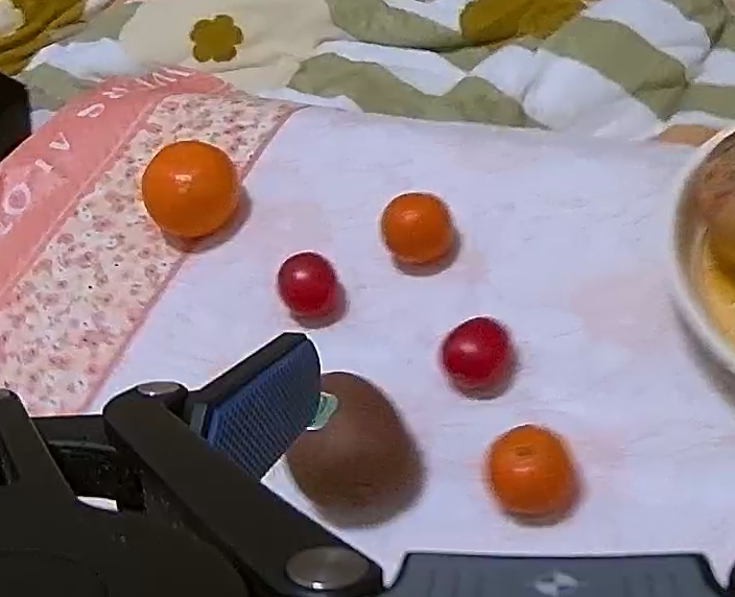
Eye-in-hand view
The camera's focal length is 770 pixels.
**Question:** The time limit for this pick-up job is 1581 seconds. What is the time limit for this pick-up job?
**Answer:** The time limit is 1581 seconds.

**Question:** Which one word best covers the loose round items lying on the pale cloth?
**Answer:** Fruit

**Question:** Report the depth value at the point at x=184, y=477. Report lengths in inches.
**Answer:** 3.2 inches

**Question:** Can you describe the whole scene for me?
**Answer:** Several round fruits, some orange, some red and one brown, are spread out on a pale cloth with a pink patterned border. Part of a black gripper reaches in from the lower left, and a bowl is partly visible at the right edge. Behind the cloth is a quilted fabric with green, white and yellow patterns.

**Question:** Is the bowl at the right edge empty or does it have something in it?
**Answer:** The bowl has something in it.

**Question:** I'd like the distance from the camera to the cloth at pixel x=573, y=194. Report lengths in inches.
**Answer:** 16.2 inches

